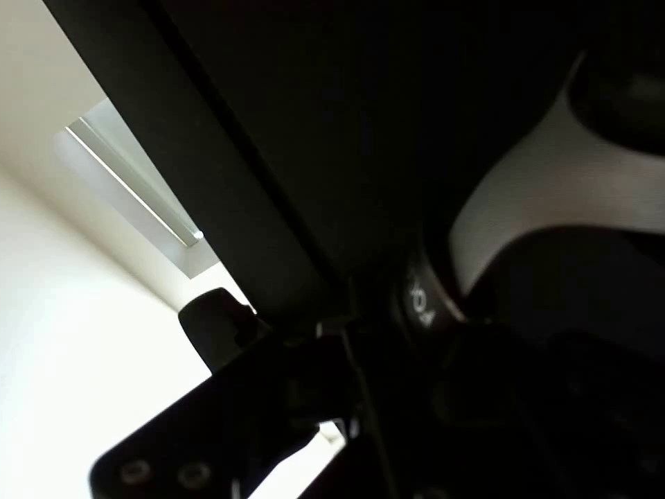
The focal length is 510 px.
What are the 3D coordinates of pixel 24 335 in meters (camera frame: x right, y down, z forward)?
(-1.357, 0.377, 2.186)

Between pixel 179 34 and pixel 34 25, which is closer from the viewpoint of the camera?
pixel 179 34

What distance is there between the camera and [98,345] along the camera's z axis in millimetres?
2634

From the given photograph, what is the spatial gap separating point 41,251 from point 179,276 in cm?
101.8

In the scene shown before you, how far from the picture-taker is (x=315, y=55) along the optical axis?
0.198 m

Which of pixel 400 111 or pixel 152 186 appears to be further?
pixel 152 186

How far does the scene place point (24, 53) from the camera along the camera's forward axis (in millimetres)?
2346

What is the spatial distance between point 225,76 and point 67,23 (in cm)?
8.3

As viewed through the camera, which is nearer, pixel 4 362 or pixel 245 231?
pixel 245 231

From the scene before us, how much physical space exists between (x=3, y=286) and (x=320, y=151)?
2.507 metres

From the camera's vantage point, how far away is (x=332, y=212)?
0.217 metres

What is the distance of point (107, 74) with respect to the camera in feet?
0.750

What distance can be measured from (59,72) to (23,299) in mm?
1116

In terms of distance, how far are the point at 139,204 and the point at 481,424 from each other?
3.499m

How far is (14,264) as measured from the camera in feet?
7.783

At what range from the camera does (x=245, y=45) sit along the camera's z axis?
0.205 metres

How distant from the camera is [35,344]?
87.31 inches

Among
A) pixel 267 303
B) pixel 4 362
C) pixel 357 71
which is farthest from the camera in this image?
pixel 4 362

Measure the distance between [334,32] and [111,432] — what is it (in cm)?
259.6

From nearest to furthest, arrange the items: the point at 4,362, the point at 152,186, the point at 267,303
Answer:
1. the point at 267,303
2. the point at 4,362
3. the point at 152,186

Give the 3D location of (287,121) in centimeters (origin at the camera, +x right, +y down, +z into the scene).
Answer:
(-1.9, -5.3, 21.0)

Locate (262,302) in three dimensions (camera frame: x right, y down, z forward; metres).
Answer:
(-0.034, 0.026, 0.244)

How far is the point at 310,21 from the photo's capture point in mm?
195
